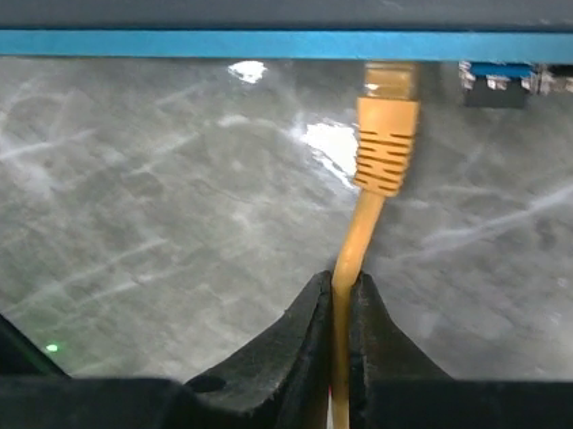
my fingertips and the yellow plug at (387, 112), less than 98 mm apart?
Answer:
Yes.
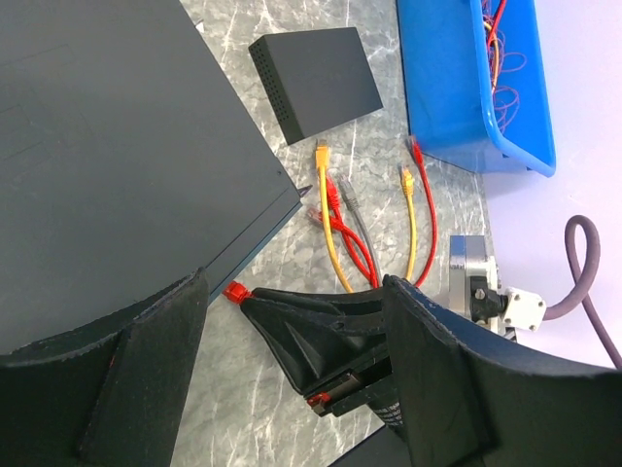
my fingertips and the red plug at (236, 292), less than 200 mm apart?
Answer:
Yes.
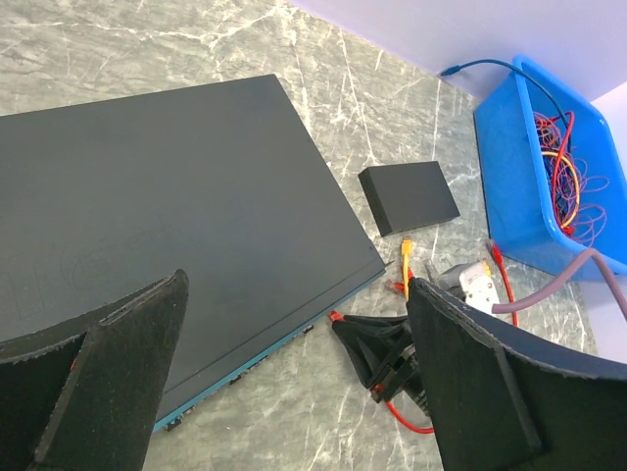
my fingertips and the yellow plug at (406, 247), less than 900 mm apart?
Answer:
Yes.
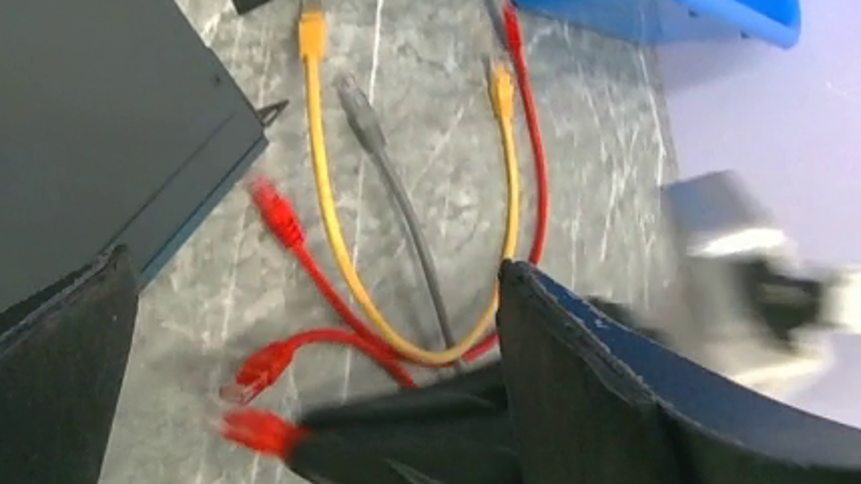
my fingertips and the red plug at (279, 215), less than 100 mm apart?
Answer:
No.
